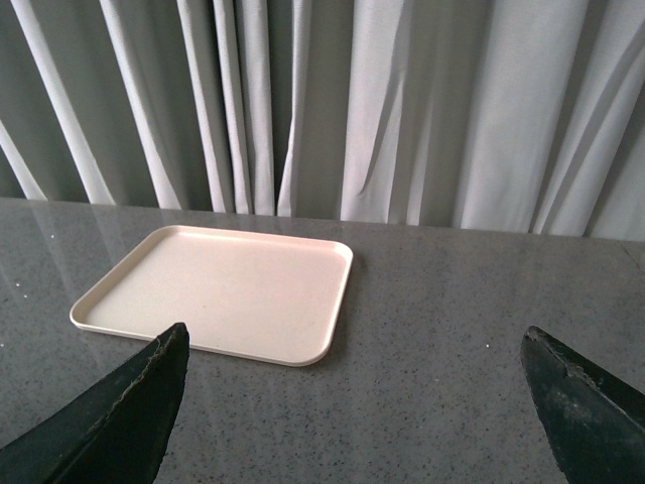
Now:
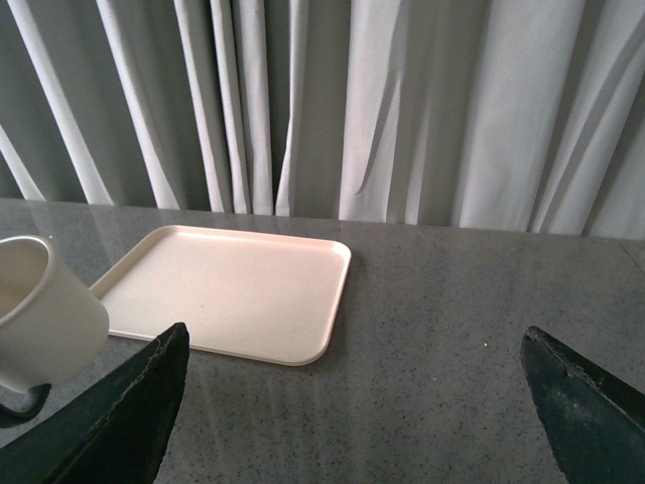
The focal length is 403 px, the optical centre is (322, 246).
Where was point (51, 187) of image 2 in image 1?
[53, 185]
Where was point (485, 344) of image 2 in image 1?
[487, 345]
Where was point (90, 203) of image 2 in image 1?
[91, 202]
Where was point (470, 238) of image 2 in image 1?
[471, 239]
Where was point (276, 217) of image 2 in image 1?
[278, 217]
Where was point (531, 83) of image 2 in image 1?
[534, 84]
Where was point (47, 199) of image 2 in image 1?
[49, 198]
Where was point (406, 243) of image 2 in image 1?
[408, 244]
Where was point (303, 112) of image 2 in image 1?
[306, 112]
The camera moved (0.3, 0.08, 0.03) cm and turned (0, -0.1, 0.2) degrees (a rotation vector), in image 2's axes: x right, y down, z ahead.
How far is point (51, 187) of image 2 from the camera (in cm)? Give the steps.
Same point in image 1: (53, 185)
Lens distortion: small
Without the rotation = (53, 185) rotated by (0, 0.1, -0.2) degrees = (54, 186)
Shift in x = 54 - 51 = 3 px, too small to triangulate
Depth ≈ 73.1 cm
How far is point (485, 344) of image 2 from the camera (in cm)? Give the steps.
Same point in image 1: (487, 345)
Lens distortion: small
Without the rotation = (487, 345) rotated by (0, 0.1, -0.2) degrees = (488, 344)
Shift in x = 488 - 485 = 3 px, too small to triangulate
Depth ≈ 41.7 cm
